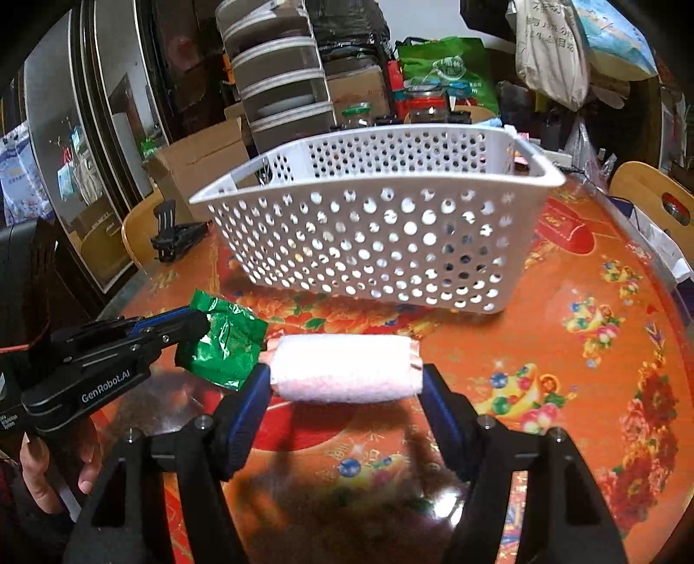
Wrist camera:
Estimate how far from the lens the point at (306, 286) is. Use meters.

0.250m.

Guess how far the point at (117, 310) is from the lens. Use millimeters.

363mm.

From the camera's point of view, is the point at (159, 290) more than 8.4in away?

Yes.

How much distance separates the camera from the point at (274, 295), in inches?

11.3in.

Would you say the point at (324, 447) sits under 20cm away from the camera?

Yes.

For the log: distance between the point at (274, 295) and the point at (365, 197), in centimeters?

17.2cm.

